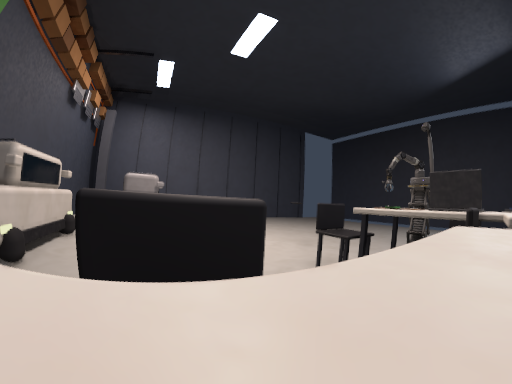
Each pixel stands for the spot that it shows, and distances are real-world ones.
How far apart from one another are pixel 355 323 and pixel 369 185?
35.742ft

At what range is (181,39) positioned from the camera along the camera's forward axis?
4.11 m

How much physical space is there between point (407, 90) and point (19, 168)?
29.608 ft

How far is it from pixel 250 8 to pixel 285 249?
463.4 centimetres

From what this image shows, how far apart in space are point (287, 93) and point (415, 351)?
7842 millimetres

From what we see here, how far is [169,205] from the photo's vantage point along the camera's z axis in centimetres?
42.6

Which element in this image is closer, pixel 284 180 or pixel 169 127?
pixel 169 127

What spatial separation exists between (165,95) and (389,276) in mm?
8755

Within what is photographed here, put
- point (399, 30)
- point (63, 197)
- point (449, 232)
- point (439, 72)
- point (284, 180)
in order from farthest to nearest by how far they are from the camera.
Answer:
1. point (284, 180)
2. point (439, 72)
3. point (399, 30)
4. point (63, 197)
5. point (449, 232)

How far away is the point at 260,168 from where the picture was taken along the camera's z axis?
959.9 centimetres

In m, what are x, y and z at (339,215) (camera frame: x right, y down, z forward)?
(0.986, 0.278, 2.395)

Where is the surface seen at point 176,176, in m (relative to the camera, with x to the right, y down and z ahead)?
(-3.098, -0.604, 7.961)

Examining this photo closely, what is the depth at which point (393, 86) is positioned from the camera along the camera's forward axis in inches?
207.79

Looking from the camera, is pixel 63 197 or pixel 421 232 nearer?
pixel 421 232

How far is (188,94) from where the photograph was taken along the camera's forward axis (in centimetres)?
719.8

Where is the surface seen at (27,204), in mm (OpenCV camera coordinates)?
(-2529, 138, 1399)

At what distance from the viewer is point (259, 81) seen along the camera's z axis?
20.559 ft

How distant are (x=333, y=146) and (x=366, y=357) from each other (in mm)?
12879

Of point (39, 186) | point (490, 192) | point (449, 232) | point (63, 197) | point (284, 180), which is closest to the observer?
point (449, 232)

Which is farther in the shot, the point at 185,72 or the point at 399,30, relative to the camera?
the point at 185,72

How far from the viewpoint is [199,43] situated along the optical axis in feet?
14.21

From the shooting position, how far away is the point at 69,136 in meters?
3.93

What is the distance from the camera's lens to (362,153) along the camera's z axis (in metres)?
9.88
